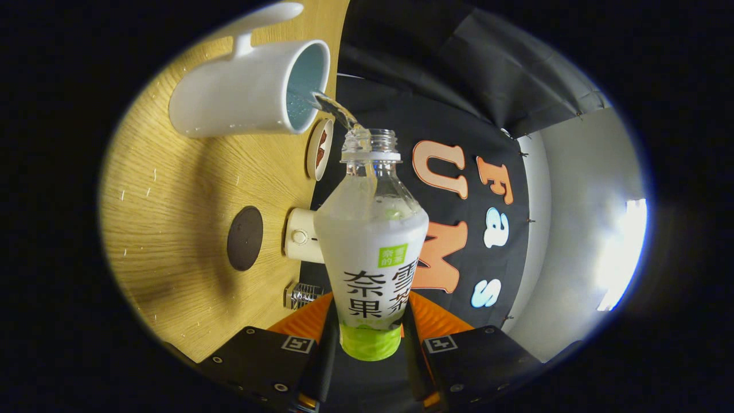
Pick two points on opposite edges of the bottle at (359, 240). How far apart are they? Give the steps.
True span ≈ 5.1 cm
Opposite edges: (315, 230), (418, 255)
Apparent span = √((418 - 315)² + (255 - 230)²) = 106 px
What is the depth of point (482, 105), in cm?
84.9
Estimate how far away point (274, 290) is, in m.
0.317
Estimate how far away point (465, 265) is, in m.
0.786
